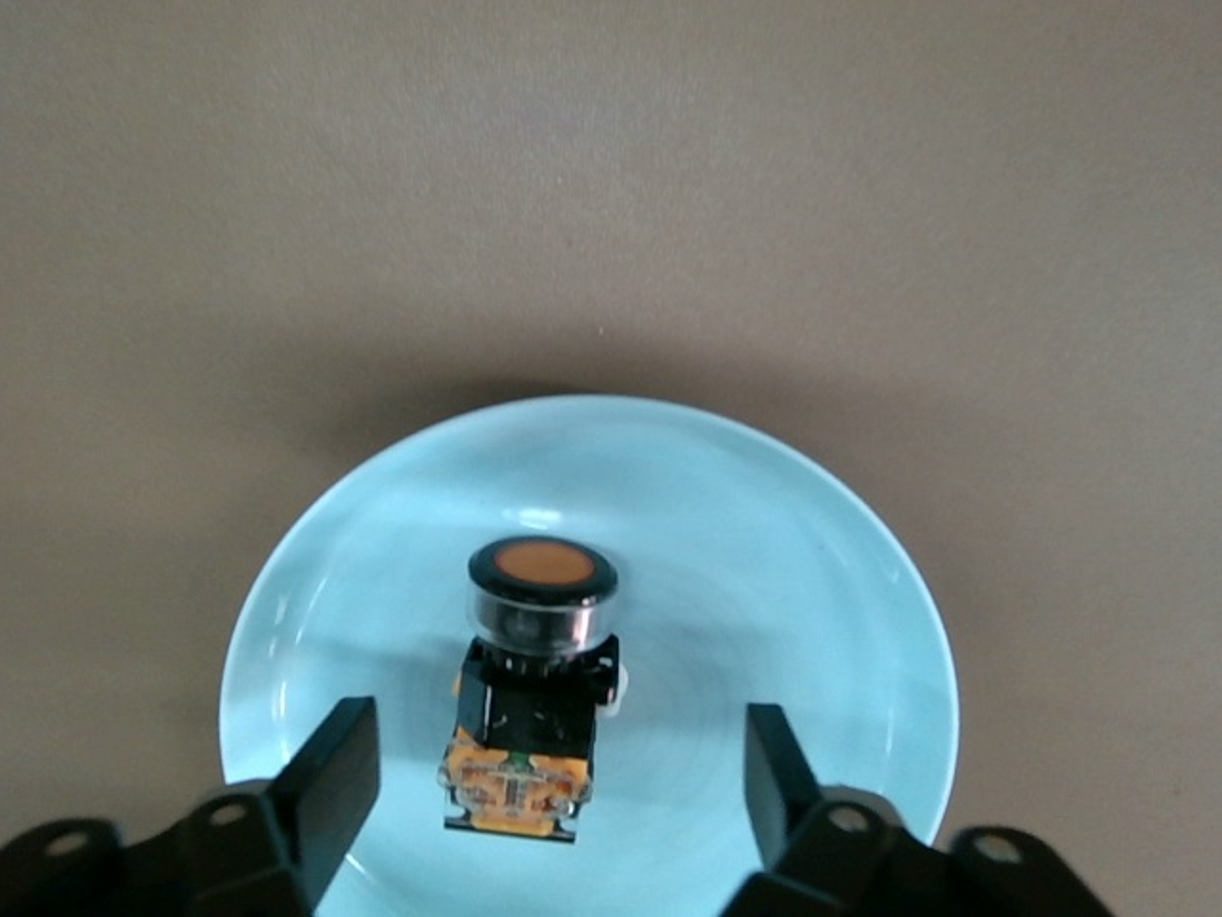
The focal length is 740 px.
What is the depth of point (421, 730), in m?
0.199
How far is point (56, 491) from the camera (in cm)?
18.5
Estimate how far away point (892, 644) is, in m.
0.189
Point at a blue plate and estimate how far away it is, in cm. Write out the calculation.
Pixel: (770, 591)
Edges: (228, 656), (949, 656)
Size in the image = 949 - 228 = 721 px
Physical size ~ 17.6 cm
Depth = focal length * physical size / size in the image = 740 * 17.6 / 721 = 18.1 cm
